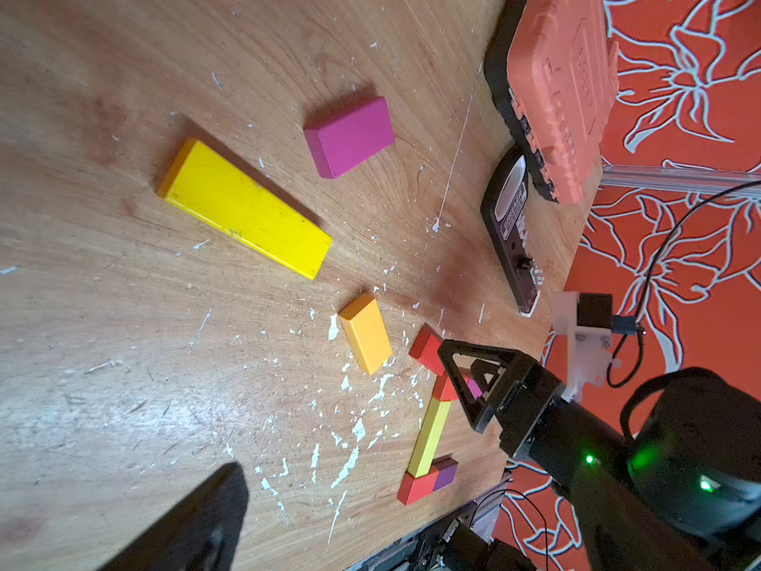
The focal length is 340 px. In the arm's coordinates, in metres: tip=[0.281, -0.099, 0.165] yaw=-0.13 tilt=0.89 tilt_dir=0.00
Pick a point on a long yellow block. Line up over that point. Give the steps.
Long yellow block: at (245, 206)
Going straight down, the gripper lands at: (197, 322)
Error right in the image: about 0.029 m
Error up in the image: about 0.056 m
Image right, in the arm's axes = (cos(yaw), sin(yaw)) = (cos(-0.13), sin(-0.13)) = (0.992, -0.130)
Image up, in the arm's axes = (-sin(yaw), cos(yaw)) = (0.130, 0.992)
Move = error right * image right + error up * image up = 0.029 * (0.992, -0.130) + 0.056 * (0.130, 0.992) = (0.036, 0.052) m
New position = tip + move = (0.281, -0.099) + (0.036, 0.052) = (0.317, -0.047) m
Distance to move = sqrt(0.036^2 + 0.052^2) = 0.063 m
Lined up already (within 0.02 m)? 0.063 >= 0.02, so no
